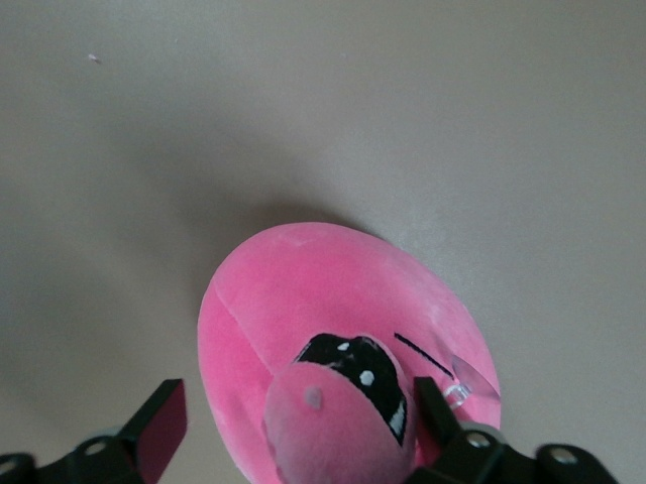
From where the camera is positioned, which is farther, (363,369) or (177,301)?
(177,301)

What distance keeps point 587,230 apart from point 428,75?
6.27 inches

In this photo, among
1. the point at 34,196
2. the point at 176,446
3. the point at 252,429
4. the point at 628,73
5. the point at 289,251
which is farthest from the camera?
the point at 34,196

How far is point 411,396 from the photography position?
14.2 cm

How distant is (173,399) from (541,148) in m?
0.276

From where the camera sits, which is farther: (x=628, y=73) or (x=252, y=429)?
(x=628, y=73)

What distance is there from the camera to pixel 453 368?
16.5 centimetres

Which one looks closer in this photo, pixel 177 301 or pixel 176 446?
pixel 176 446

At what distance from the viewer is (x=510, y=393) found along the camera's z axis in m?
0.292

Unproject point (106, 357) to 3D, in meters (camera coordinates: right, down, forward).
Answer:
(-0.168, 0.088, 0.298)

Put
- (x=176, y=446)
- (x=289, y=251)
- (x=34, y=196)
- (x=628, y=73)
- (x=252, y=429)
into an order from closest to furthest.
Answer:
(x=176, y=446) → (x=252, y=429) → (x=289, y=251) → (x=628, y=73) → (x=34, y=196)

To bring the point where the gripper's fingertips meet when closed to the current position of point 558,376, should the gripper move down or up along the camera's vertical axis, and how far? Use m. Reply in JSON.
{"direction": "down", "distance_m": 0.040}

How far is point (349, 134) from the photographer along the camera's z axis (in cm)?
27.6

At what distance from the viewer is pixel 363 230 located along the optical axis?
28.2 cm

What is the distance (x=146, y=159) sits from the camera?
0.282m

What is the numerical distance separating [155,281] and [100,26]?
0.186 metres

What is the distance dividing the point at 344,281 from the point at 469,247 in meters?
0.145

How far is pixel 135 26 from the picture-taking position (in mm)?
273

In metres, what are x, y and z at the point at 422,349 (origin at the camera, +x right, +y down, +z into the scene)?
(0.040, 0.044, 0.160)

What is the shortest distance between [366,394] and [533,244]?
0.204 meters

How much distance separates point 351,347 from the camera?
0.497ft

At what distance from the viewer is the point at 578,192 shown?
27.6cm

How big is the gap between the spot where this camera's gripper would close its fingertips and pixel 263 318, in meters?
0.033

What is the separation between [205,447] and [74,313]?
144mm

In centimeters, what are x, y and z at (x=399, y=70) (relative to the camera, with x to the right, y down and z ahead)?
(5.1, -12.1, 27.1)

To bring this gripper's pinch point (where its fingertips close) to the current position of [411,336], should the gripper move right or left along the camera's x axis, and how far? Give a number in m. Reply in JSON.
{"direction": "right", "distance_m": 0.046}

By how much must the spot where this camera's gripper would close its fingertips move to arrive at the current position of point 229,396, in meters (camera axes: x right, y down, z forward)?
(-0.033, 0.010, 0.013)
